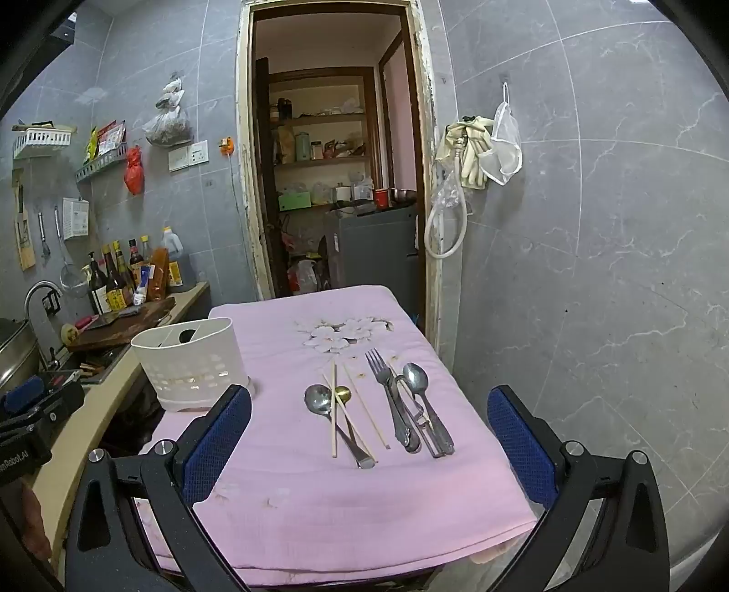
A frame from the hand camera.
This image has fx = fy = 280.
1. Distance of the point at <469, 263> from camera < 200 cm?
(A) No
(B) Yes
(B) Yes
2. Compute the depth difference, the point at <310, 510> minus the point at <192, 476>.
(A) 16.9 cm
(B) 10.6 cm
(A) 16.9 cm
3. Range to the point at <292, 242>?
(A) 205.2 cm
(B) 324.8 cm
(A) 205.2 cm
